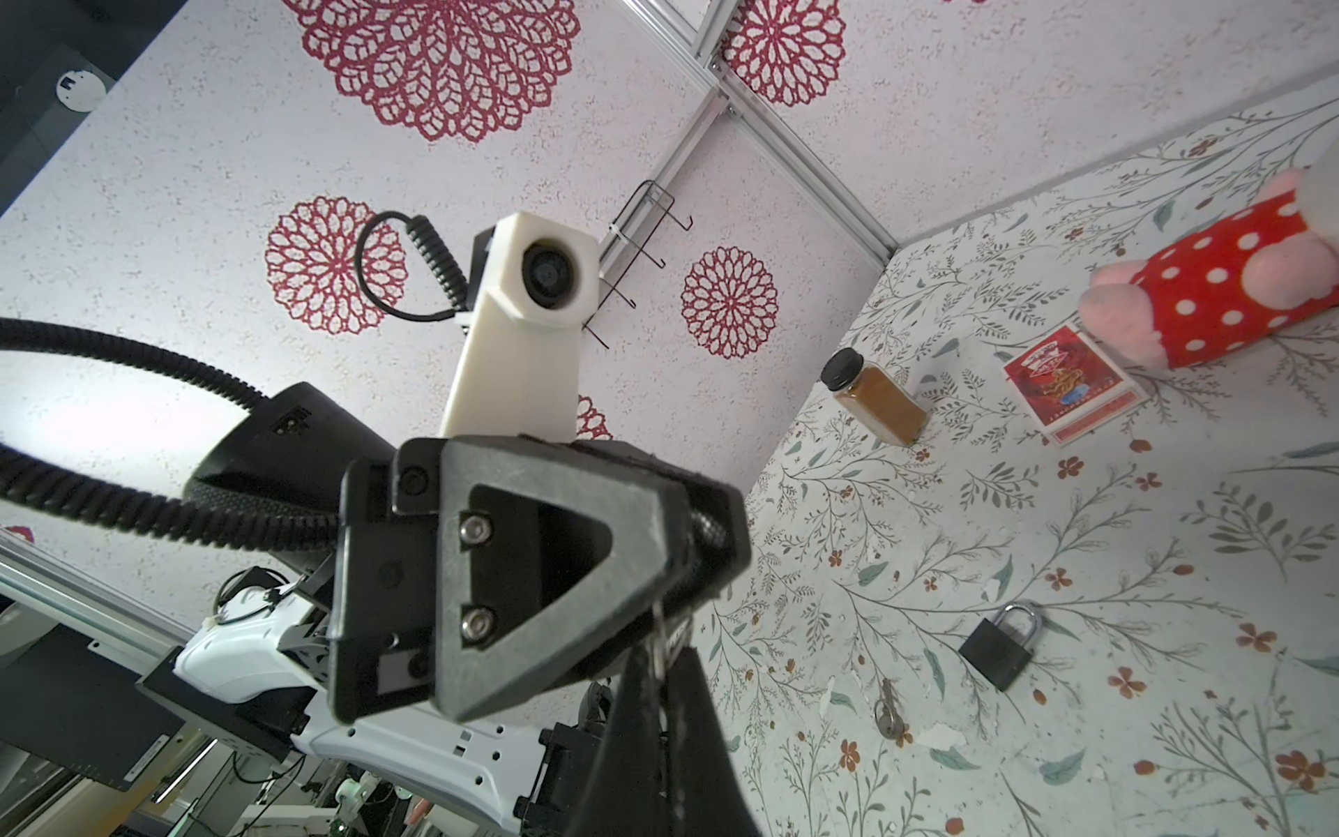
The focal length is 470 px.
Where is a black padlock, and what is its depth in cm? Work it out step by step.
Location: (997, 655)
Opposite edges: (980, 672), (1035, 605)
Size in pixels = √((1035 − 980)² + (672 − 605)²) = 87 px
Real size ≈ 5.2 cm
Depth = focal length × real size ÷ size in pixels = 470 × 5.2 ÷ 87 = 28.1 cm
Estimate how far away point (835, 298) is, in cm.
81.8
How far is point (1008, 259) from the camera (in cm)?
51.2
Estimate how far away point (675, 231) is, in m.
0.736
